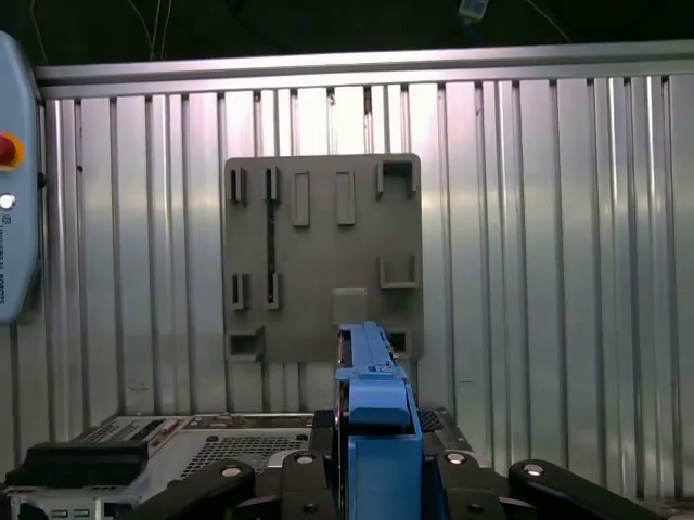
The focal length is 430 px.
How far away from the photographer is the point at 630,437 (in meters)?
0.456

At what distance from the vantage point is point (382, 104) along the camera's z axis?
1.525ft

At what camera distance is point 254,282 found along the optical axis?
0.458 m

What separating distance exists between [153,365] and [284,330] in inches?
5.96

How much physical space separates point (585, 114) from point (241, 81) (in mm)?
374

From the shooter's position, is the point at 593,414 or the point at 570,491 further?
the point at 593,414

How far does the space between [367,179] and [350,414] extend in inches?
13.90

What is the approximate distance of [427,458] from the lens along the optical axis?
0.128m

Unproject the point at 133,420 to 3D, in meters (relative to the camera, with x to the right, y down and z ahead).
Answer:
(-0.219, 0.162, 0.443)

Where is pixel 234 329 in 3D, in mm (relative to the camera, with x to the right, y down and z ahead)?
(-117, 70, 461)

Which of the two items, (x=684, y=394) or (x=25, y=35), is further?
(x=25, y=35)

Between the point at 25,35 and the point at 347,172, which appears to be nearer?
the point at 347,172

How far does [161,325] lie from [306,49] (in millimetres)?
1104

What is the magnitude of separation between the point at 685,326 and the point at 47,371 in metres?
0.697

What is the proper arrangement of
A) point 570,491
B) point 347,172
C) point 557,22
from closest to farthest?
point 570,491, point 347,172, point 557,22

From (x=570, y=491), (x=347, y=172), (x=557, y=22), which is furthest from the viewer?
(x=557, y=22)

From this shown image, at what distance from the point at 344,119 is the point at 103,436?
39.6 centimetres

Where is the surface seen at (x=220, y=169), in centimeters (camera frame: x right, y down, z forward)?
(-13.5, -10.4, 47.1)

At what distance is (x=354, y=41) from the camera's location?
129.1cm

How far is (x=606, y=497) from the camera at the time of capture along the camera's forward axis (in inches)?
3.79

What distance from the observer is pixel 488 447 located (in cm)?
46.0

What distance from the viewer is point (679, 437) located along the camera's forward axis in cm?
45.5

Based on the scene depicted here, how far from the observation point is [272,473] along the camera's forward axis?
114 mm
